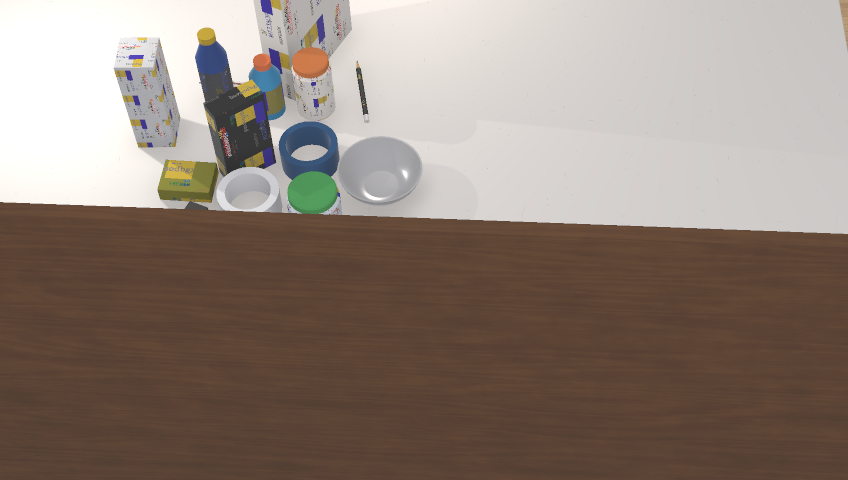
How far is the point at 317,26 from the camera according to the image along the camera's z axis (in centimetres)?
229.2

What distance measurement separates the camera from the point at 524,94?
232.4 cm

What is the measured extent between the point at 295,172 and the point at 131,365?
1.579 ft

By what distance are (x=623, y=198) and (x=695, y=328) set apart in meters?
0.52

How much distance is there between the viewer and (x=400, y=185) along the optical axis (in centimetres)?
220.4

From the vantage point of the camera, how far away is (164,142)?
7.419ft

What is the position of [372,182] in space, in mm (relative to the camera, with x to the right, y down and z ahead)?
(-87, -97, 2210)

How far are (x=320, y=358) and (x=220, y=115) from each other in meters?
0.48

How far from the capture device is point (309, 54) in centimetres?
222.3

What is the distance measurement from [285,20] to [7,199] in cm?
56.2

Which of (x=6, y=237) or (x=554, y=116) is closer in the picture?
(x=6, y=237)

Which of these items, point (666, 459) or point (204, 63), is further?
point (204, 63)

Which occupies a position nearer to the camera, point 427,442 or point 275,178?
point 427,442

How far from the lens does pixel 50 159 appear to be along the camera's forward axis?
226.3 cm

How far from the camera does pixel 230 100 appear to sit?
2095mm

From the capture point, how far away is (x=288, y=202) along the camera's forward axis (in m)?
2.10

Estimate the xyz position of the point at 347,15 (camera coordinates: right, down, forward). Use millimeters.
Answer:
(-140, -411, 2388)
